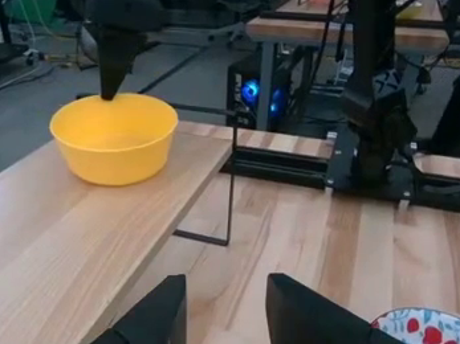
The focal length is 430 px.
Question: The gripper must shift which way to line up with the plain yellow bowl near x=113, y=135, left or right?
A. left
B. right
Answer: A

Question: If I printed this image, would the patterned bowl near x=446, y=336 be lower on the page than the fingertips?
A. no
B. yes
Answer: B

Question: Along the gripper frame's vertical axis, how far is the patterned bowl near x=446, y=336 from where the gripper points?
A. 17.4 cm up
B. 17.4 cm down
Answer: B

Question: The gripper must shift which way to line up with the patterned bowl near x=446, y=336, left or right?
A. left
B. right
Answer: B

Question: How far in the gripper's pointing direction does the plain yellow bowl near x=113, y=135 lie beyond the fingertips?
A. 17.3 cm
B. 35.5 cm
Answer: B

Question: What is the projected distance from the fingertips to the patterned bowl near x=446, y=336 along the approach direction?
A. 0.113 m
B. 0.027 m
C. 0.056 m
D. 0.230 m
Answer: D

